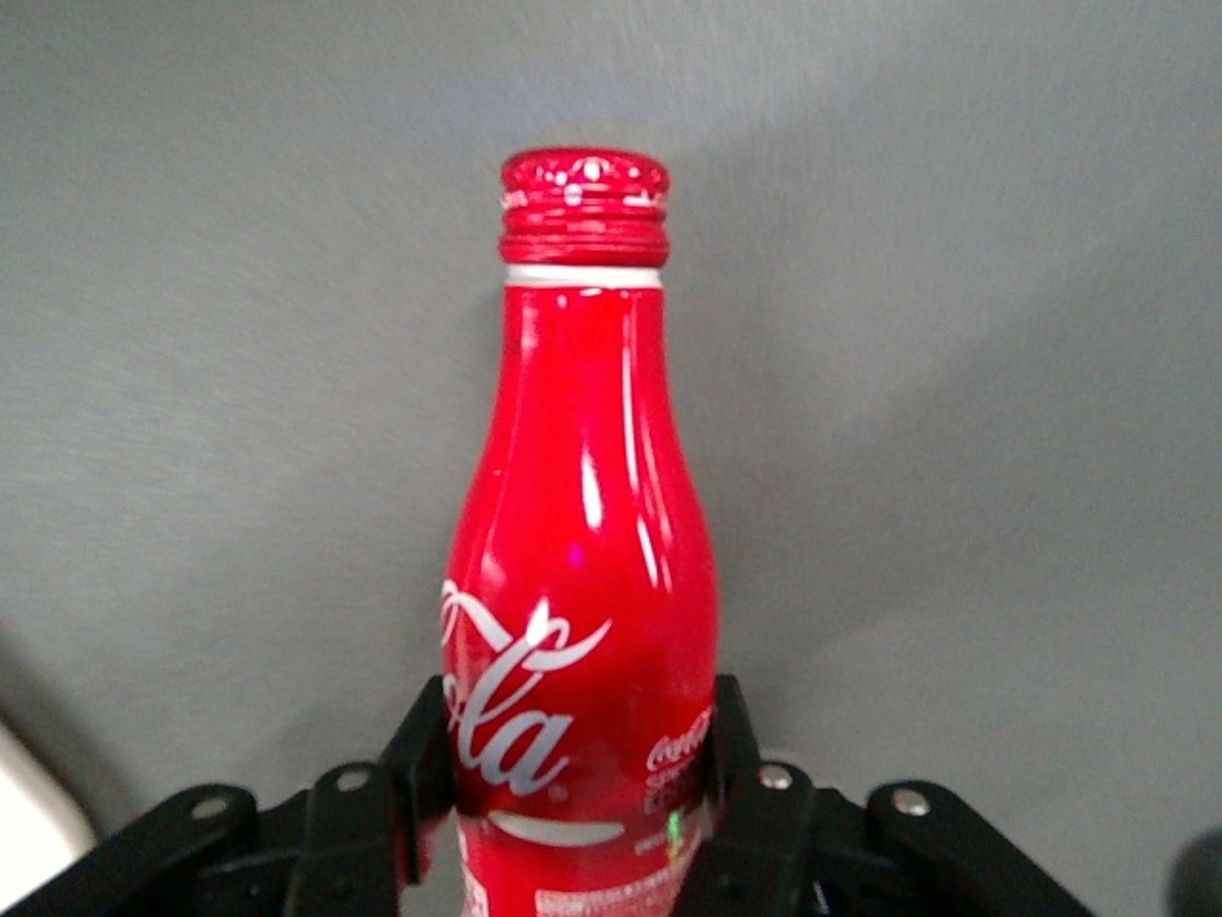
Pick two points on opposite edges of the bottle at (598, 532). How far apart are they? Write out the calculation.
True size ~ 4.0 cm
Edges: (457, 532), (705, 532)
Size in pixels = 705 - 457 = 248 px
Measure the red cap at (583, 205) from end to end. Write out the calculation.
True size ~ 2.5 cm
Edges: (502, 204), (666, 208)
Size in pixels = sqrt((666 - 502)**2 + (208 - 204)**2) = 164 px
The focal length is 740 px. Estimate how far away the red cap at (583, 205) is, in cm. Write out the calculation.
Depth = focal length * true size / size in pixels = 740 * 2.5 / 164 = 11.3 cm
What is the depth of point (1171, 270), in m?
0.182
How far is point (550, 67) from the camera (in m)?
0.167
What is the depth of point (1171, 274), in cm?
18.2
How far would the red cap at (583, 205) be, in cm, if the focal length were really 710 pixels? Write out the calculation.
Depth = focal length * true size / size in pixels = 710 * 2.5 / 164 = 10.8 cm
